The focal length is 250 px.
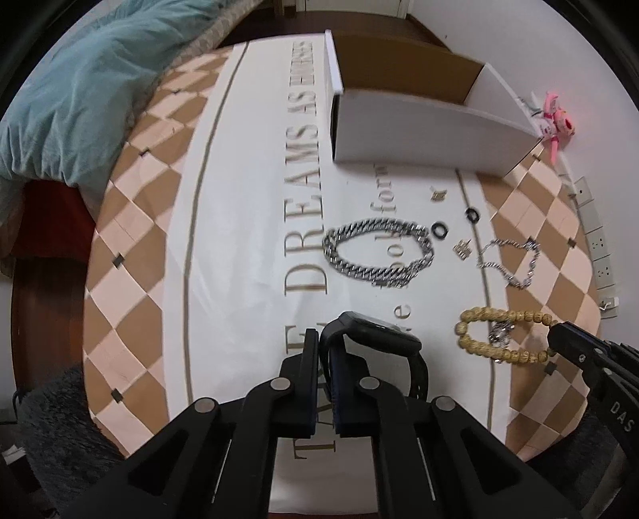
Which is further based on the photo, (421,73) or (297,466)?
(421,73)

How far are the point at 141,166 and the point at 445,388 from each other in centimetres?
33.4

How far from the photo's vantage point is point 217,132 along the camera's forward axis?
192 millimetres

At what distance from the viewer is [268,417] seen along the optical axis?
0.197ft

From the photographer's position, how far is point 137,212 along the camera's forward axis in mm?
172

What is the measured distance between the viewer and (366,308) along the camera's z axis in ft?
0.505

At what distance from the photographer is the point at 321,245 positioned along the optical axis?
0.538ft

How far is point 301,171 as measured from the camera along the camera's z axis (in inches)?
7.04

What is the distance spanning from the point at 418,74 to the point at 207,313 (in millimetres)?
301

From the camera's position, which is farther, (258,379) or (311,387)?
(258,379)

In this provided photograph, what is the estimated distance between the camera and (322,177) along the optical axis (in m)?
0.177

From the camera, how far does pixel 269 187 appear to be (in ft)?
0.576

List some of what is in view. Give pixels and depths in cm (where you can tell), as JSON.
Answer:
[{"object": "open white cardboard box", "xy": [419, 136], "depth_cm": 14.8}, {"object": "thick silver chain bracelet", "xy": [380, 256]}, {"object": "thin silver chain", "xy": [511, 260]}, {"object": "teal blanket", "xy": [80, 80]}, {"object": "black smartwatch", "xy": [380, 339], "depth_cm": 10.0}]

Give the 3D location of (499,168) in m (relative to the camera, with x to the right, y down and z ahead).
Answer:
(0.168, -0.097, 0.170)

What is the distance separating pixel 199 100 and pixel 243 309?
249 mm

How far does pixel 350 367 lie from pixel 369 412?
2.3 centimetres

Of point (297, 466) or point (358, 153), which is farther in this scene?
point (358, 153)

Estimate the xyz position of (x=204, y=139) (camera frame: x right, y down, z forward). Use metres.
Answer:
(-0.111, -0.126, 0.190)
